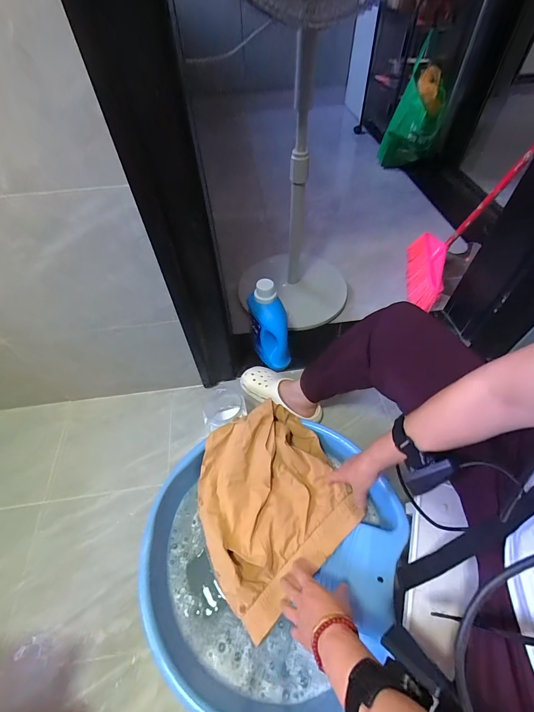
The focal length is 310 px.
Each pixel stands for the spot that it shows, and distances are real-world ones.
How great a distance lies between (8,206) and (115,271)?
0.562ft

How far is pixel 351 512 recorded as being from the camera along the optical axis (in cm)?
58.2

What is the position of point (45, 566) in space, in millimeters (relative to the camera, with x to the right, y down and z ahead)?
(-487, 462, 686)

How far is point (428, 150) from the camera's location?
1.695 m

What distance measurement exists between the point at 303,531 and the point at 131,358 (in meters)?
0.573

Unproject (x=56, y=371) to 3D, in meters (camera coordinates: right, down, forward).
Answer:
(-0.545, 0.040, 0.807)

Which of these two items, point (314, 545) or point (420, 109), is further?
point (420, 109)

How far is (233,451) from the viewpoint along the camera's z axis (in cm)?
62.1

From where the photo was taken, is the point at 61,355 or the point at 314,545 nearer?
the point at 314,545

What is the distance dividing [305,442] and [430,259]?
2.667 ft

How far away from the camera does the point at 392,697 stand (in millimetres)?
286

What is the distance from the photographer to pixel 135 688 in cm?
56.8

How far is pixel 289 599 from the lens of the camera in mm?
468

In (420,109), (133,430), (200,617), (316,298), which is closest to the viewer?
(200,617)

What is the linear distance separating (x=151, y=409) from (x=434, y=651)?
771 mm

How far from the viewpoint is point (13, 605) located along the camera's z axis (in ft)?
2.133

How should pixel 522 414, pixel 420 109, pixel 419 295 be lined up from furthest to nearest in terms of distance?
pixel 420 109 > pixel 419 295 > pixel 522 414

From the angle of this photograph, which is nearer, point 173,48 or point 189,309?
point 173,48

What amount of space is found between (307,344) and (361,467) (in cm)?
55.2

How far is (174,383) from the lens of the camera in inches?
35.73

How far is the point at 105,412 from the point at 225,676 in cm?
66.2

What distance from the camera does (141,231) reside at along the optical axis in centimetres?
52.6

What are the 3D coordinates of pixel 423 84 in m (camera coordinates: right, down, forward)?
(0.662, -1.147, 1.315)
